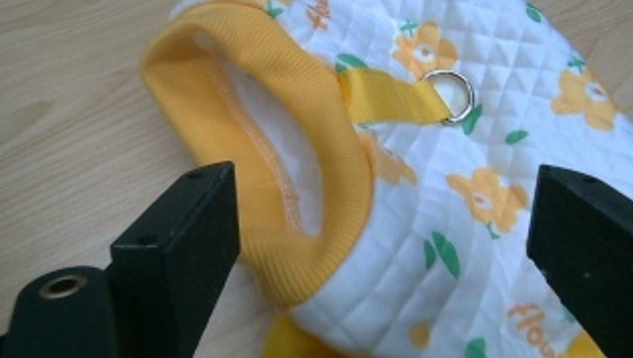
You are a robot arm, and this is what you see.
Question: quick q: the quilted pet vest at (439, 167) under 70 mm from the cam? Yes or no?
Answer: No

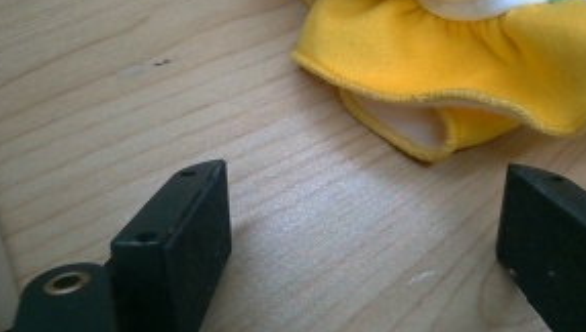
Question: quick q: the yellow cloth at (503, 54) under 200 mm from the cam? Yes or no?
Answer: Yes

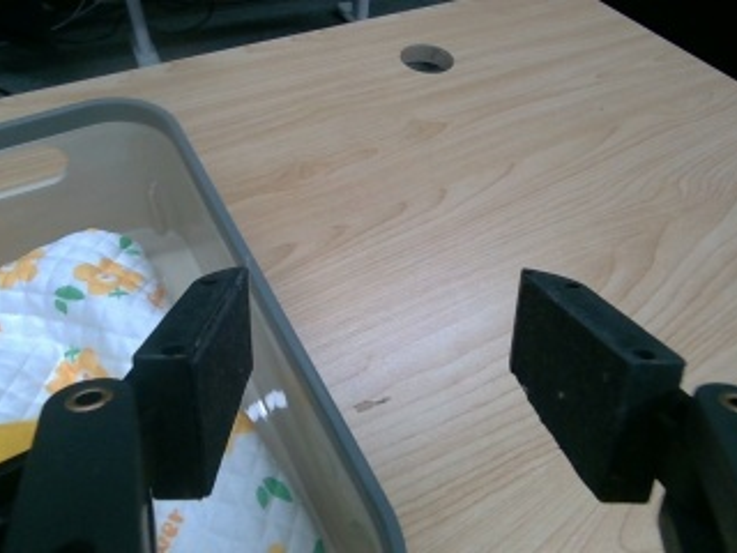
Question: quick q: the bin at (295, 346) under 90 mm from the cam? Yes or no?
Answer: No

